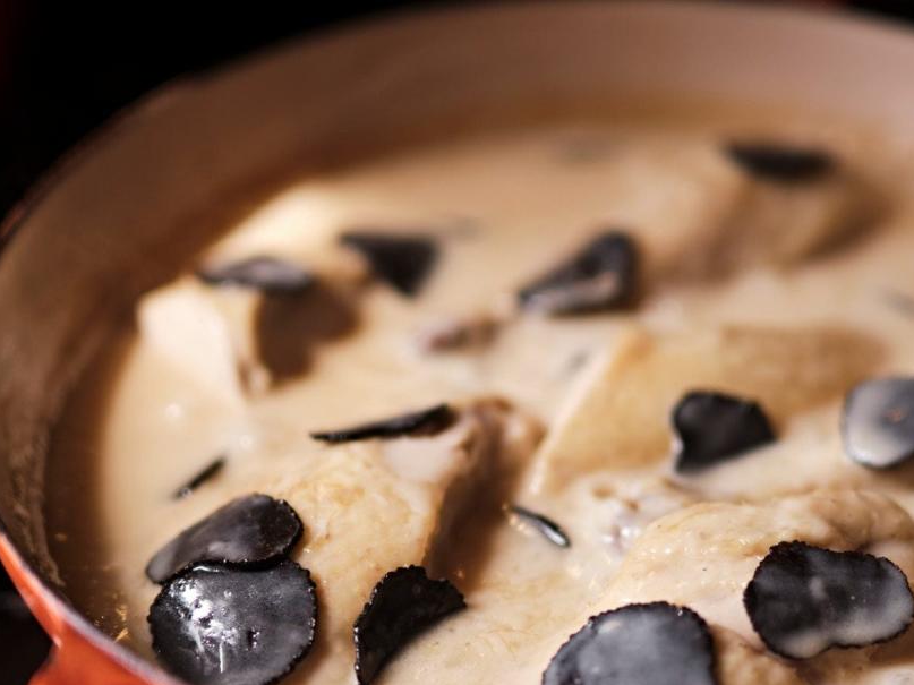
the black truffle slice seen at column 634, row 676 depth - 37 centimeters.
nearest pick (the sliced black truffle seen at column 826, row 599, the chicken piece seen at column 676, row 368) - The sliced black truffle.
